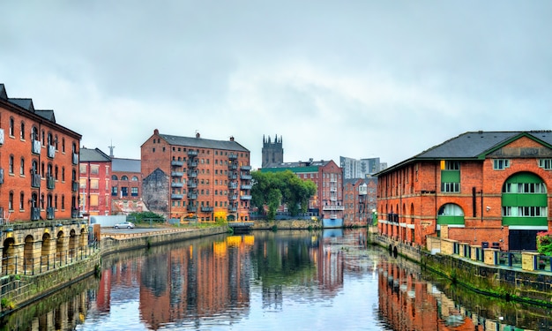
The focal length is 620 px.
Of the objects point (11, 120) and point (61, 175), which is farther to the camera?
point (61, 175)

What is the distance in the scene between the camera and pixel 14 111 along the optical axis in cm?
4006

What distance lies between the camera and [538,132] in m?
63.3

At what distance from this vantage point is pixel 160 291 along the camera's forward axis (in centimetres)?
4428

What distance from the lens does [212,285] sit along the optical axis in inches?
1860

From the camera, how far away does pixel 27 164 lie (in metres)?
42.7

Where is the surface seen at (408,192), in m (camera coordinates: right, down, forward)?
(14.13, 2.91, 65.81)

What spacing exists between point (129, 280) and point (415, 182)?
29.6 m

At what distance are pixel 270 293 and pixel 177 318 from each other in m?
10.4

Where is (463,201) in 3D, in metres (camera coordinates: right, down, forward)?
(17.81, 3.44, 58.75)

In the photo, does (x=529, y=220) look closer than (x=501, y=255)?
No

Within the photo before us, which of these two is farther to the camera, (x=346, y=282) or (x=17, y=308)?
(x=346, y=282)

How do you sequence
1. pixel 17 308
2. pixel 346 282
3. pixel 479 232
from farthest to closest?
1. pixel 479 232
2. pixel 346 282
3. pixel 17 308

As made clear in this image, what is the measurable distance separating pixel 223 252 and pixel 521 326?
50.6 metres

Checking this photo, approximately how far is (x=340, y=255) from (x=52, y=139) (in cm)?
3704

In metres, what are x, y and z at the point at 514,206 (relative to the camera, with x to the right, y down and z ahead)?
(22.14, 3.77, 57.38)

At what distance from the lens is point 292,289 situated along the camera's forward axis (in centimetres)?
4553

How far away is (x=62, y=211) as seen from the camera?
5194cm

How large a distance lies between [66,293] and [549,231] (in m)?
41.4

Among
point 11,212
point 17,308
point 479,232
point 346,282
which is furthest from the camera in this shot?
point 479,232

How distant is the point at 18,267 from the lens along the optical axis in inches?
1468

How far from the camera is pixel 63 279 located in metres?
42.4

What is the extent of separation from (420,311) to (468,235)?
24346mm
